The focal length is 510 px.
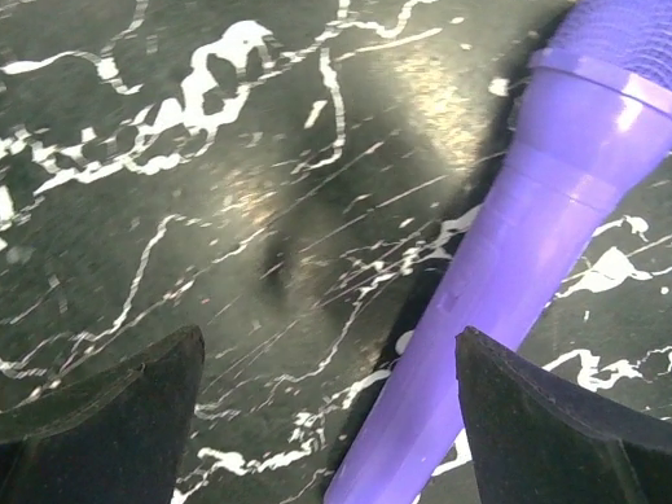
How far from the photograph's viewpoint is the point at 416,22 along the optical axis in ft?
0.575

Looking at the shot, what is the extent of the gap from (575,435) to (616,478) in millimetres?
11

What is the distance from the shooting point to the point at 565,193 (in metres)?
0.147

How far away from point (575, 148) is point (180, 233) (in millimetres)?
142

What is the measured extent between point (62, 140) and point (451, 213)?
0.493ft

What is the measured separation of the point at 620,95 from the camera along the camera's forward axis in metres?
0.132

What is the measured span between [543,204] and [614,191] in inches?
0.78

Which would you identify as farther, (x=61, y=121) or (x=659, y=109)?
(x=61, y=121)

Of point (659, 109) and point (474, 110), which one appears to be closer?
point (659, 109)

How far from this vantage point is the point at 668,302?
19.2cm

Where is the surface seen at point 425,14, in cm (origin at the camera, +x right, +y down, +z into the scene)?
(3.0, -8.0, 17.5)

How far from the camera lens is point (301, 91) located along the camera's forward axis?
183mm

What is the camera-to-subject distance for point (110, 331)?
8.37 inches

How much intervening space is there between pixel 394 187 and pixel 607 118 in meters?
0.075

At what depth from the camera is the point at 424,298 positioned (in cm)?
19.9

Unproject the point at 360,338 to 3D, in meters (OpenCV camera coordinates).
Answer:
(0.010, 0.035, 0.205)

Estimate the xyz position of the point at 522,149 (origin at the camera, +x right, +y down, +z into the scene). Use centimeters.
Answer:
(5.6, -3.0, 15.3)

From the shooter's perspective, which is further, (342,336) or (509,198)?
(342,336)

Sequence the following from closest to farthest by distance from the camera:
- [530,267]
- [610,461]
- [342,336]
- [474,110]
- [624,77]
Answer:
[610,461] → [624,77] → [530,267] → [474,110] → [342,336]

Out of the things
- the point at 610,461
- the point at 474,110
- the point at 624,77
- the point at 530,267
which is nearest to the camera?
the point at 610,461

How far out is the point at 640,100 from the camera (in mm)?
132

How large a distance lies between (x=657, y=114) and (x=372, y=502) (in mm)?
158

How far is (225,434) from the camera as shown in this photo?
22.1 cm
